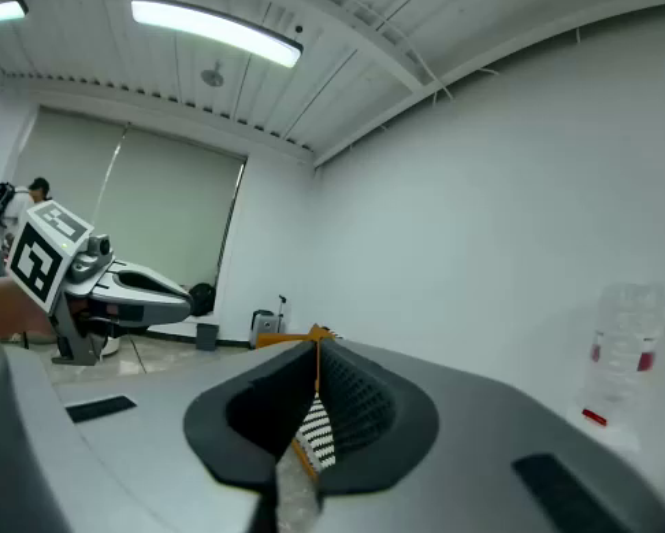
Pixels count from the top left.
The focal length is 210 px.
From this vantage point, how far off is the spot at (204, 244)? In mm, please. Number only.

2709

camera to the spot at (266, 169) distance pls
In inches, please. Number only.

112.7

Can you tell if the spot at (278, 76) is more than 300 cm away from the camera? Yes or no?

no

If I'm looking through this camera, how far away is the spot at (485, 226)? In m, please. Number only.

1.150

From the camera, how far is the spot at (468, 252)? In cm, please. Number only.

123.1

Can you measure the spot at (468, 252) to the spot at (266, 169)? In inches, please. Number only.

113.3

